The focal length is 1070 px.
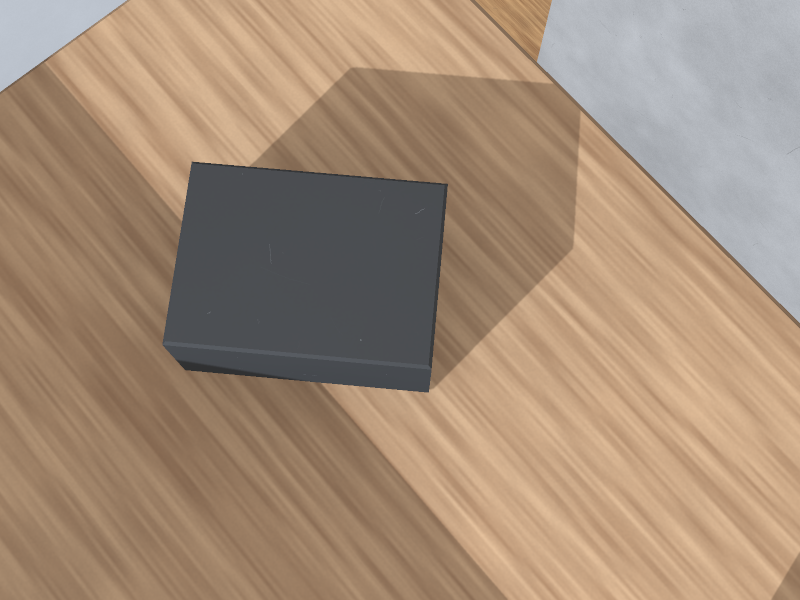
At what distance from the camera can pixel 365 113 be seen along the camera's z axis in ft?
0.98

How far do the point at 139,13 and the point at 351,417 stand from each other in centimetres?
13.4

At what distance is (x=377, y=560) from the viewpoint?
26.6 centimetres

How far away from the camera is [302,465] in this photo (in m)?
0.27

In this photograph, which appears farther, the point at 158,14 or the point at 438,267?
the point at 158,14

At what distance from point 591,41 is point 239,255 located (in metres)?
0.39

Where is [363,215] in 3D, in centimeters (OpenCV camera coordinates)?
(-0.9, -2.1, 26.0)

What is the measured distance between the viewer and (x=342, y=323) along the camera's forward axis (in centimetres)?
25.3

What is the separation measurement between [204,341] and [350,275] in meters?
0.04

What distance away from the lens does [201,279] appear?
0.26 m

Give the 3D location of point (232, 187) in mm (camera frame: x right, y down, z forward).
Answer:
(-41, -28, 263)

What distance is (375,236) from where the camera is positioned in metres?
0.26

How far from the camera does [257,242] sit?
25.9 cm

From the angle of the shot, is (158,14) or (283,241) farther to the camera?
(158,14)

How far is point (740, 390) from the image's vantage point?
0.28 m

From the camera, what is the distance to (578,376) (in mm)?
279

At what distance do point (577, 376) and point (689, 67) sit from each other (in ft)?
0.99

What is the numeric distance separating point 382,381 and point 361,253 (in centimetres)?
3.4

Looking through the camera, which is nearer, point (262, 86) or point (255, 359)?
point (255, 359)

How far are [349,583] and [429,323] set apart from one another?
68 millimetres

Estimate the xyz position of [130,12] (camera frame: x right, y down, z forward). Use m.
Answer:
(-0.078, -0.083, 0.309)
